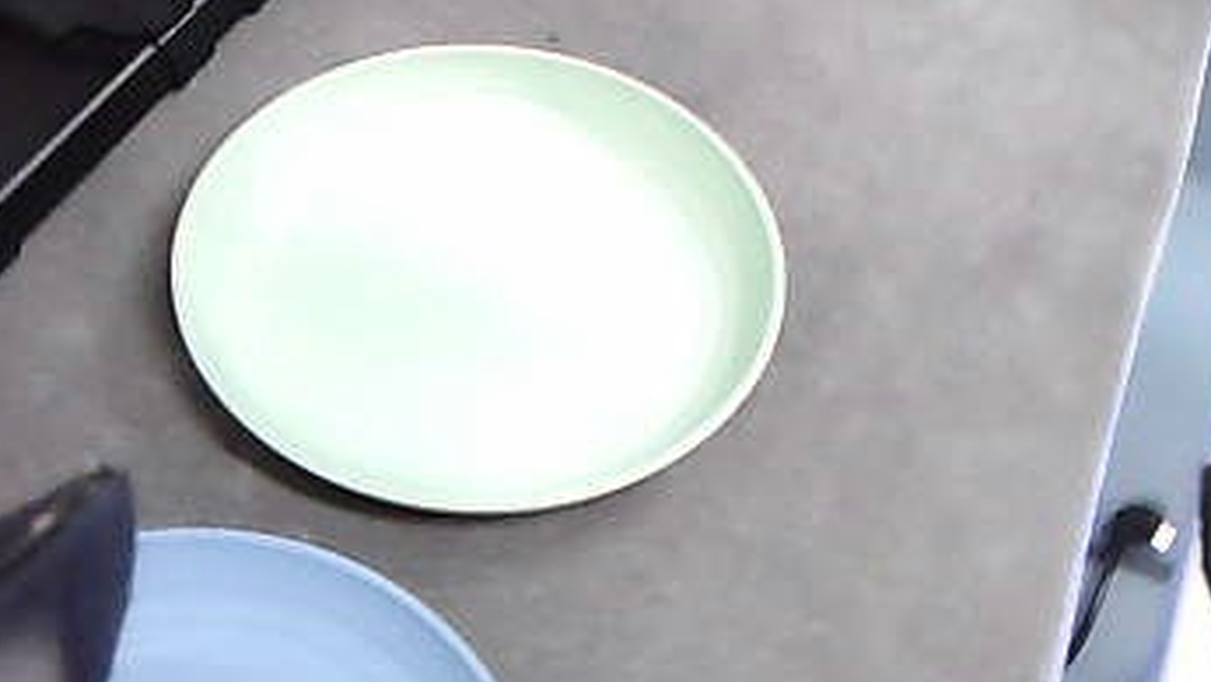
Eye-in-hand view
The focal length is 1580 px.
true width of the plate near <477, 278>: 20.1 cm
